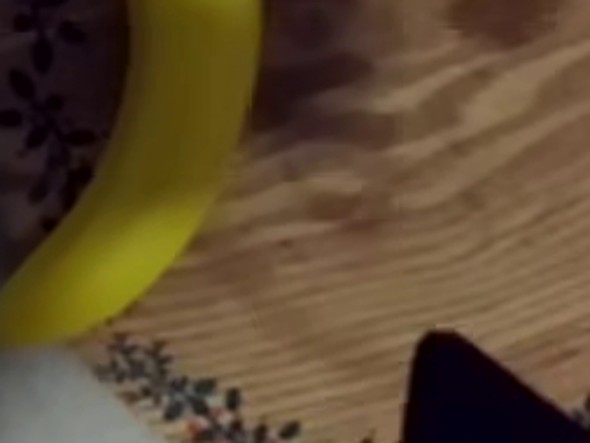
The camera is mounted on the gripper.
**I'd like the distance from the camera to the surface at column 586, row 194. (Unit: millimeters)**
around 286 millimeters

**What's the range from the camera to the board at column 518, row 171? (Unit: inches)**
around 10.9 inches

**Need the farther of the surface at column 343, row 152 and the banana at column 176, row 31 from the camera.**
the surface at column 343, row 152

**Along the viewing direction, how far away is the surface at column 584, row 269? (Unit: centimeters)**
around 29.5 centimeters

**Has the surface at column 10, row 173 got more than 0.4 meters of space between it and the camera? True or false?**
false

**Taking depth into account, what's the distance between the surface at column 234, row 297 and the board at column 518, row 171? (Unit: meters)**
around 0.096 meters

